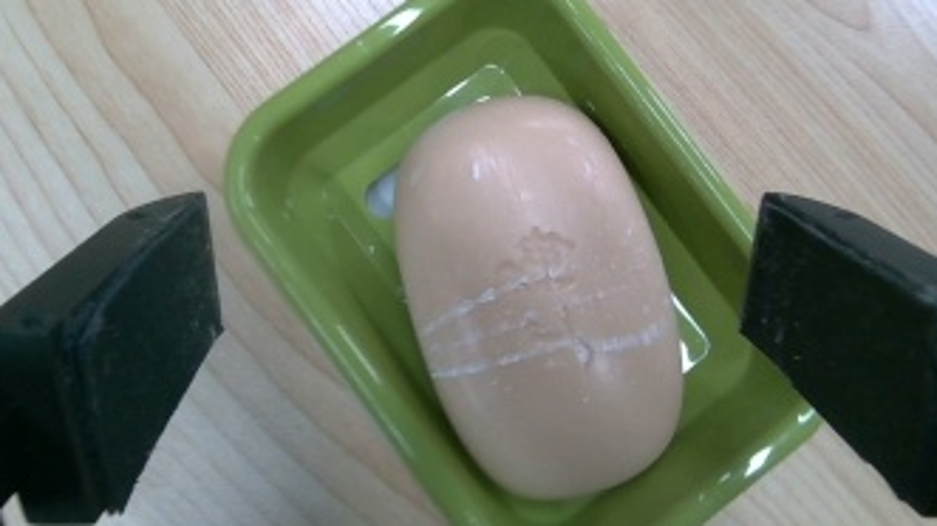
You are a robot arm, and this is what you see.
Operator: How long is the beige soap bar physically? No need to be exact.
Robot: 9 cm.
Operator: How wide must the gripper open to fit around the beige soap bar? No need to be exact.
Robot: 6 cm.
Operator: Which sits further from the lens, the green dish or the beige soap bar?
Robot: The green dish.
